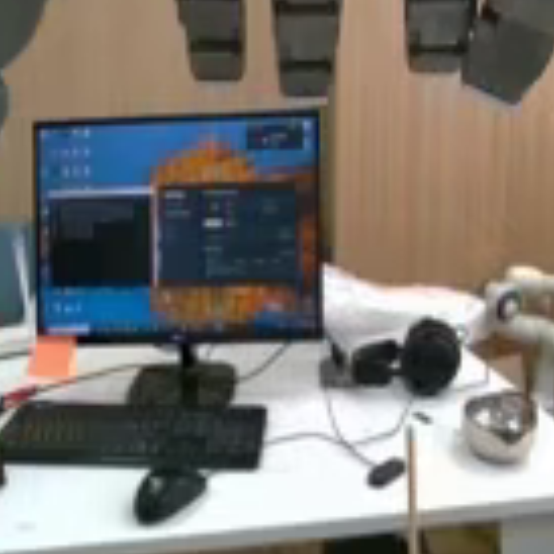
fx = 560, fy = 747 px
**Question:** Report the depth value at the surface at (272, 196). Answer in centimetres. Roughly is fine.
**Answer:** 103 centimetres

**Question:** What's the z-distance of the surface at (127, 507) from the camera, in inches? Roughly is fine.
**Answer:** 29 inches

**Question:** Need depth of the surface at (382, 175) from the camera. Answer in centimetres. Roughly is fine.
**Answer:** 257 centimetres

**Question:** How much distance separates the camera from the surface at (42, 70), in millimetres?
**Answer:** 2561 millimetres

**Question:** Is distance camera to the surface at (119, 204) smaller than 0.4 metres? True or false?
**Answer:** false

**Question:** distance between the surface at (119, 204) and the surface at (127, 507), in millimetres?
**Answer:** 460 millimetres

